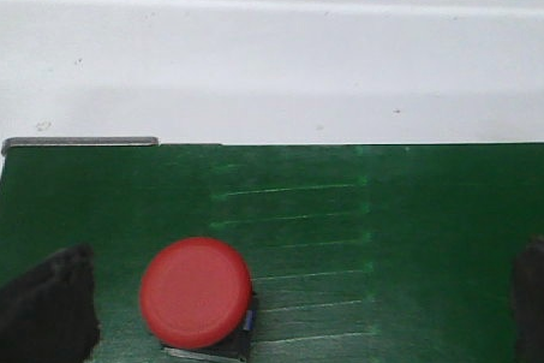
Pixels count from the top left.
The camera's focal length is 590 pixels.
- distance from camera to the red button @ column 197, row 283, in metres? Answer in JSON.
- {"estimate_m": 0.227}
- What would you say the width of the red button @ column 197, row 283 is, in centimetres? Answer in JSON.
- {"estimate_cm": 4.3}
